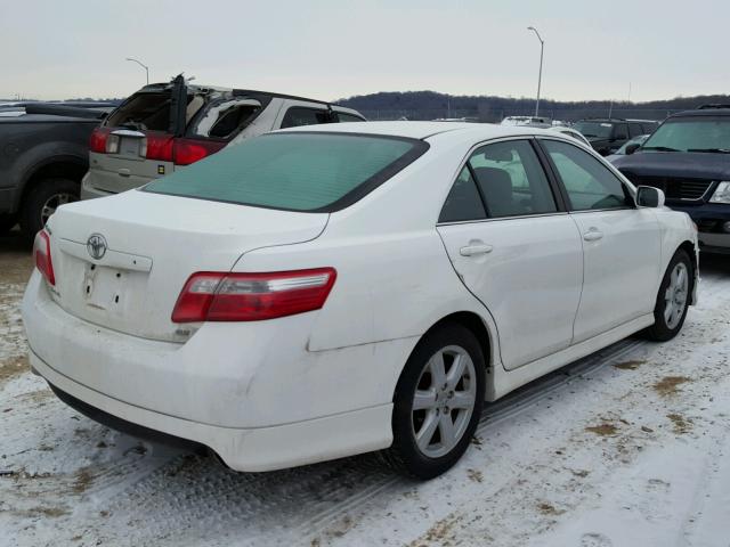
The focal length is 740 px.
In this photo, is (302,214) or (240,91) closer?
(302,214)

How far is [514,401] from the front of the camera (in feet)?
13.8

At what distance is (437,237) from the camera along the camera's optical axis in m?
3.14

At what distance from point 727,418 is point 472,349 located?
1.69 meters

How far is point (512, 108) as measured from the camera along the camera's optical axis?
51.3 metres

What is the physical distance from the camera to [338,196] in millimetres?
3041

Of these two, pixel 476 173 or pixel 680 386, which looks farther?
pixel 680 386

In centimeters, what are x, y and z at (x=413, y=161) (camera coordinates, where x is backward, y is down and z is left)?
(-328, -50, -22)

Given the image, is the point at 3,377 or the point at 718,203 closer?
the point at 3,377

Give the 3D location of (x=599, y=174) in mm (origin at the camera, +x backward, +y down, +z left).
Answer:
(-4660, -625, -1485)

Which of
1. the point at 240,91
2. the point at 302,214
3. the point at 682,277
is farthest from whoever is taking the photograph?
the point at 240,91

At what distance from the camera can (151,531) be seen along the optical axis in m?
2.84

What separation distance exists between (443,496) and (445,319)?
76 centimetres

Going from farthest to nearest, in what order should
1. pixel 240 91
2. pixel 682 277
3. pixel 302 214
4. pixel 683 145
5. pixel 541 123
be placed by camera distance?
pixel 541 123
pixel 683 145
pixel 240 91
pixel 682 277
pixel 302 214

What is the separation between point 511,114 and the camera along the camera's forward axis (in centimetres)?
4972

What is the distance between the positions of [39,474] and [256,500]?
99 centimetres

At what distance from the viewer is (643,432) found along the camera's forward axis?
3818 mm

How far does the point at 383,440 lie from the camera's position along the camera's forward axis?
2.92 m

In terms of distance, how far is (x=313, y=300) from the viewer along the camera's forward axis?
2.62 m

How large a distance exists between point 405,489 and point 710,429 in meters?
1.76

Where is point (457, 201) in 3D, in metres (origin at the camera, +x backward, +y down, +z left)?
(-3.37, -0.33, -0.43)

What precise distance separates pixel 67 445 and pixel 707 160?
7213 mm

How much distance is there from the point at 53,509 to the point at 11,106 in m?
9.15
